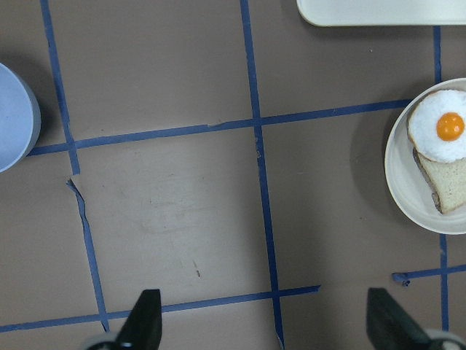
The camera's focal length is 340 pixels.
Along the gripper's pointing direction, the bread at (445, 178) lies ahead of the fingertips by 28.2 centimetres.
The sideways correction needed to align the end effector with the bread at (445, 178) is 25.8 centimetres right.
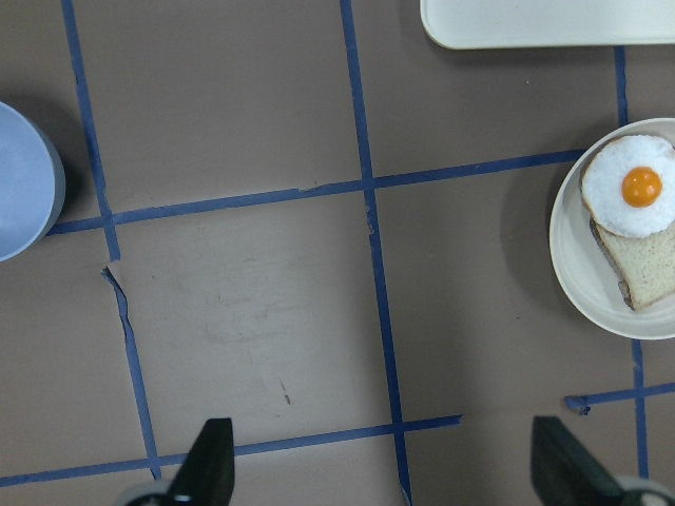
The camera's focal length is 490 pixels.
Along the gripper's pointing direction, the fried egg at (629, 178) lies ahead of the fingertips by 27.8 centimetres.
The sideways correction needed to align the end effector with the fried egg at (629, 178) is 23.6 centimetres right.
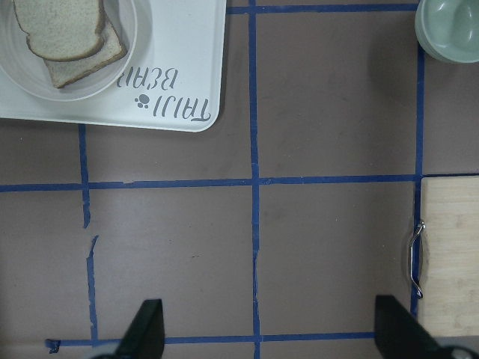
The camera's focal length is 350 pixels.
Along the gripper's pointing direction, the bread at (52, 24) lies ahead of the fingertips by 30.0 centimetres.
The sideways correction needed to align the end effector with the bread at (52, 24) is 24.9 centimetres left.
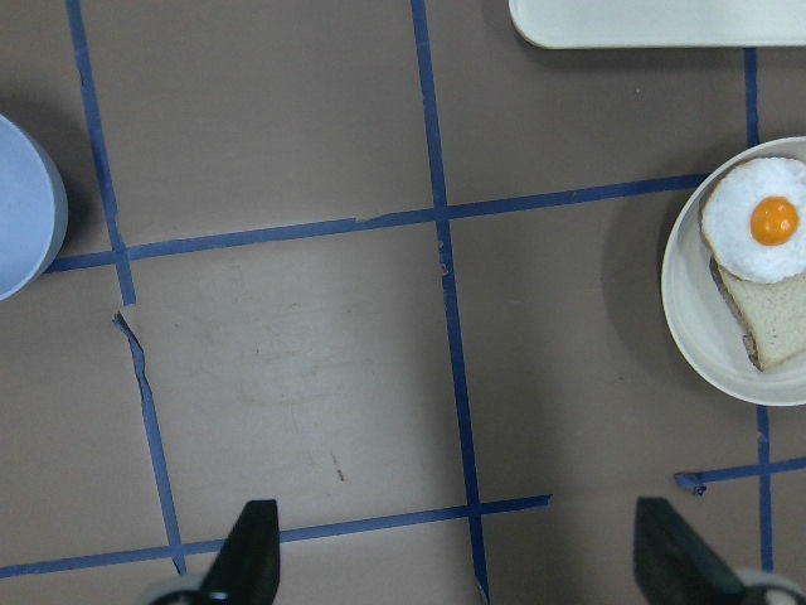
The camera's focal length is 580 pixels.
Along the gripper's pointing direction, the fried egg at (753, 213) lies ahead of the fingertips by 27.0 centimetres.
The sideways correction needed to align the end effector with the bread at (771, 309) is 26.0 centimetres right.
